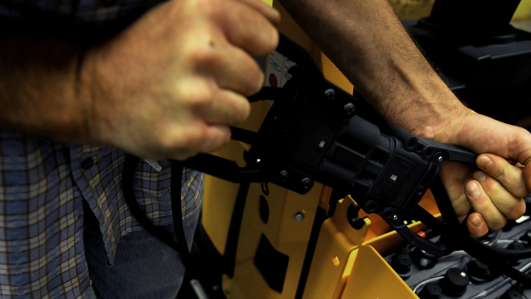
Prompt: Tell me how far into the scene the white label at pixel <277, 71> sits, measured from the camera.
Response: Looking through the camera, the white label at pixel <277, 71> is about 28.4 in away.

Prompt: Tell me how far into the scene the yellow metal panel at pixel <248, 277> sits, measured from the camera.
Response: Looking through the camera, the yellow metal panel at pixel <248, 277> is about 36.9 in away.

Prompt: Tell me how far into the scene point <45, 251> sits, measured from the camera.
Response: Looking through the camera, point <45, 251> is about 21.5 in away.

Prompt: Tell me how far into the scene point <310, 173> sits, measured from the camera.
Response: Looking through the camera, point <310, 173> is about 21.0 in away.

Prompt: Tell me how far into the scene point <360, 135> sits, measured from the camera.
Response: Looking through the camera, point <360, 135> is about 20.8 in away.

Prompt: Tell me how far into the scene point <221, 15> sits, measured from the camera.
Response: Looking through the camera, point <221, 15> is about 15.2 in away.

